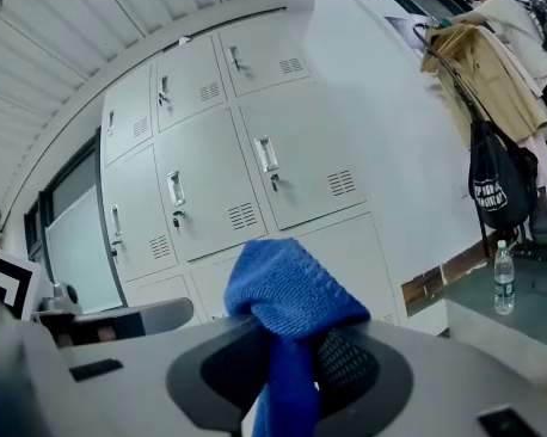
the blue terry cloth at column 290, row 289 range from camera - 7.9 cm.
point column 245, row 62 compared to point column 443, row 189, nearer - Point column 245, row 62.
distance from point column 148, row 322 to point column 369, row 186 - 105.7 cm.
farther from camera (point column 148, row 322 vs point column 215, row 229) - Point column 215, row 229.
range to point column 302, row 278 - 8.0 cm.
